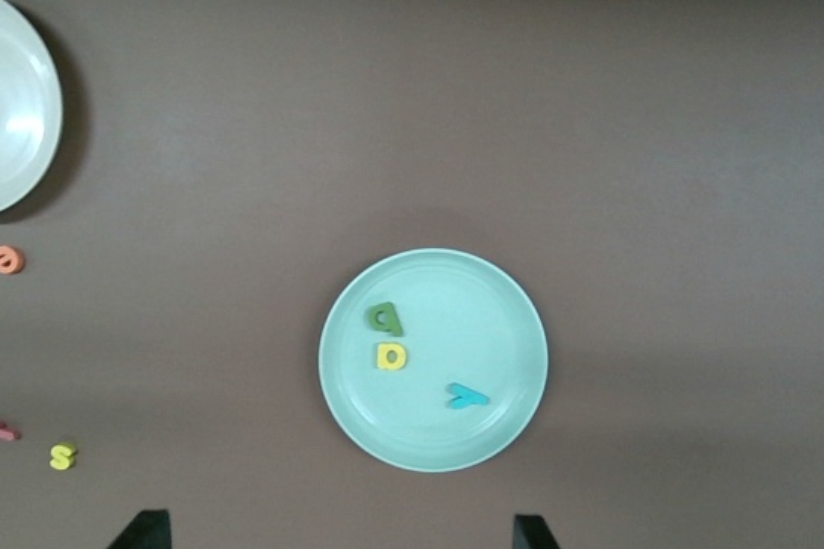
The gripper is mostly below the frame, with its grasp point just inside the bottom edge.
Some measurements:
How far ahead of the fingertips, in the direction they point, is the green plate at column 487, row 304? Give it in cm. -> 35
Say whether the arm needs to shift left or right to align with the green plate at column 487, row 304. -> right
